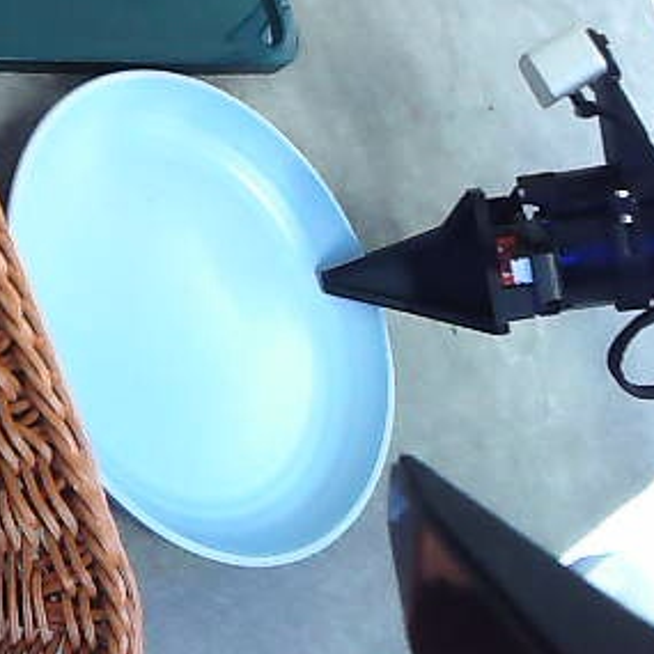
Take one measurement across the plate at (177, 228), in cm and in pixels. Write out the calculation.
Actual size ≈ 20.4 cm
Edge pixels: (126, 73), (302, 556)
Size in pixels = √((302 − 126)² + (556 − 73)²) = 514 px
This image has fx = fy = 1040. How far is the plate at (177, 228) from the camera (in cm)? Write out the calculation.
Distance from the camera = focal length × actual size / size in pixels = 1040 × 20.4 / 514 = 41.3 cm
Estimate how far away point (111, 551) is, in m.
0.289
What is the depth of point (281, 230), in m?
0.486
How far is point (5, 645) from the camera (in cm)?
29.2
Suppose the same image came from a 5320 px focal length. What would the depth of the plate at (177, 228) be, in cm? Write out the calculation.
Distance from the camera = focal length × actual size / size in pixels = 5320 × 20.4 / 514 = 211.1 cm
